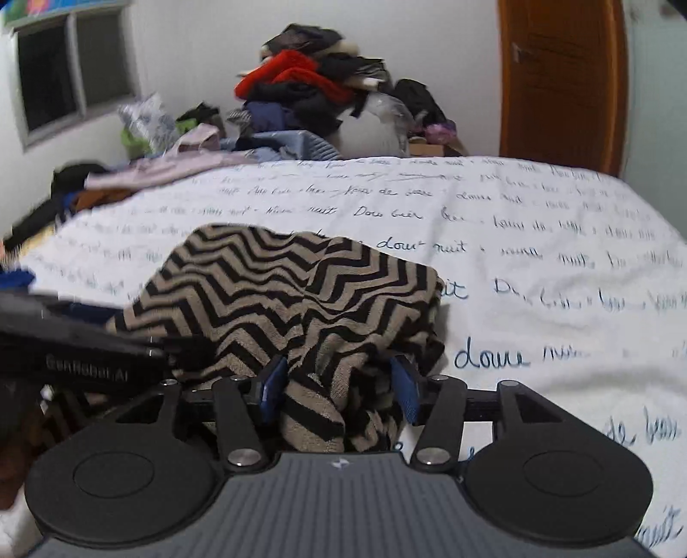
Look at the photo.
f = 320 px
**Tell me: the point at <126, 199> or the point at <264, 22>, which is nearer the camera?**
point at <126, 199>

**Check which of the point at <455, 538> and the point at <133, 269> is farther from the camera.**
point at <133, 269>

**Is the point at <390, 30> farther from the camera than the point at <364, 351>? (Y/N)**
Y

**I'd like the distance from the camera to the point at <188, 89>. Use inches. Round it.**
88

